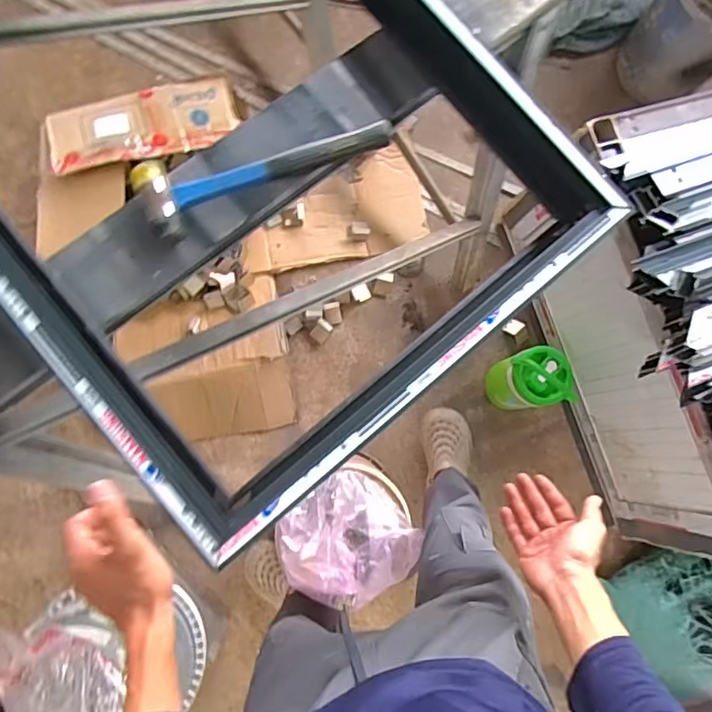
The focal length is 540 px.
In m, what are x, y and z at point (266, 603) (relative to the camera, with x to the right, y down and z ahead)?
(-0.220, 0.610, 1.329)

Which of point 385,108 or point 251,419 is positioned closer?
point 385,108

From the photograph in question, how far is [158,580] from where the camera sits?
0.445 m

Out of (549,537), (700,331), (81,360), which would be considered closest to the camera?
(81,360)

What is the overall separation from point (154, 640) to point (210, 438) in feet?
3.142

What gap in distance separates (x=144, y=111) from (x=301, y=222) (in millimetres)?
440

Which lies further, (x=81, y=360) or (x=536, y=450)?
(x=536, y=450)

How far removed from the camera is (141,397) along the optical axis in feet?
1.908

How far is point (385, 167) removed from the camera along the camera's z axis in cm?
148.4

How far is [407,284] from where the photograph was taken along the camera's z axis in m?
1.451

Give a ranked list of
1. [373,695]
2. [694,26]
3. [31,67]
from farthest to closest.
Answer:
[31,67] → [694,26] → [373,695]

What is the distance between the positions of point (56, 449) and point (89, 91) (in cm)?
115.4

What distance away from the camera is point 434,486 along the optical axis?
116.2cm

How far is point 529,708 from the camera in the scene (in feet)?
1.607

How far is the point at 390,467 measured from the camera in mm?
1348

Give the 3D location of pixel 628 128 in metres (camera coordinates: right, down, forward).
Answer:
(0.528, -0.441, 1.046)

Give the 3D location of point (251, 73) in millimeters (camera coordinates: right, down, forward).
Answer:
(-288, -778, 1488)

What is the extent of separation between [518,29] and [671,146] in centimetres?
49.1

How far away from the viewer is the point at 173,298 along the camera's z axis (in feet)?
4.438

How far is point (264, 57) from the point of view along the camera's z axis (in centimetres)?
152.1

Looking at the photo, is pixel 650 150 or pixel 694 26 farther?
pixel 694 26

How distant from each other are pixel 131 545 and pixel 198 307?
1010 millimetres

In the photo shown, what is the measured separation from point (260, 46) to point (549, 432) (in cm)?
132.0
